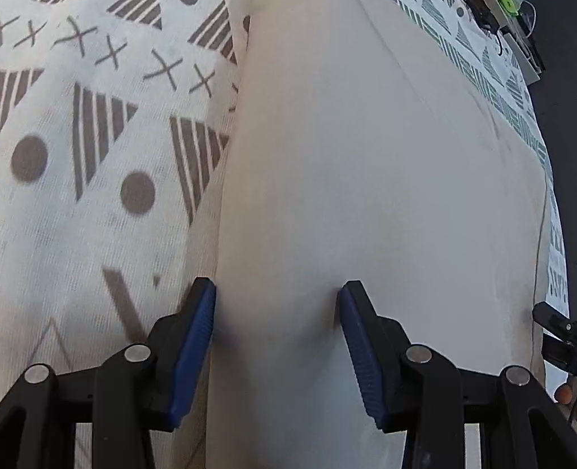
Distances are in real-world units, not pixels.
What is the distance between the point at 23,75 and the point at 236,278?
0.113 m

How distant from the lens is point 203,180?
13.2 cm

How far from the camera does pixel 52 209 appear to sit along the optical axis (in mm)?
93

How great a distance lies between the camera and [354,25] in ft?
0.580

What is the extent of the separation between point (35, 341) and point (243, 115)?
0.382ft

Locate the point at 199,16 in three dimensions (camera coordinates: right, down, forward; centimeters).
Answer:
(-4.4, -10.9, 14.5)

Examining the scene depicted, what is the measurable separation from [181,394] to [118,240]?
58 mm

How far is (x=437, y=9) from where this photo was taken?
1.281 feet

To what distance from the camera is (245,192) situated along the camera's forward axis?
0.128m

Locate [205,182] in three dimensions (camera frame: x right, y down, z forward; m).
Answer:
(-0.032, -0.020, 0.133)

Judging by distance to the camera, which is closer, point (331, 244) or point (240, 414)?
point (240, 414)

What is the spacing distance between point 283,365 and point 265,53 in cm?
13.4

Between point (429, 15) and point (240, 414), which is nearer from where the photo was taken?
point (240, 414)

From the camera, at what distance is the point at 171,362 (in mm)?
75

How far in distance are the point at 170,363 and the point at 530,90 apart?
1.870 meters

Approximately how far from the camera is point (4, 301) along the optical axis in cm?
7.8

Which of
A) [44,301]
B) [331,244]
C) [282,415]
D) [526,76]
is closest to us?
[44,301]

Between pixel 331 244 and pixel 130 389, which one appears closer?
pixel 130 389

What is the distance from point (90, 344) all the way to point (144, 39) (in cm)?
12.6

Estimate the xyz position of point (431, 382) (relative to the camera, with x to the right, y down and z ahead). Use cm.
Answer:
(3.2, 3.3, 6.8)

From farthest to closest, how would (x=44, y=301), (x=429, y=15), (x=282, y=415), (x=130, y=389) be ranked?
(x=429, y=15)
(x=282, y=415)
(x=44, y=301)
(x=130, y=389)

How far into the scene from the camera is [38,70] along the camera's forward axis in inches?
3.79

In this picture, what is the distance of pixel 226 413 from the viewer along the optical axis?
106 mm
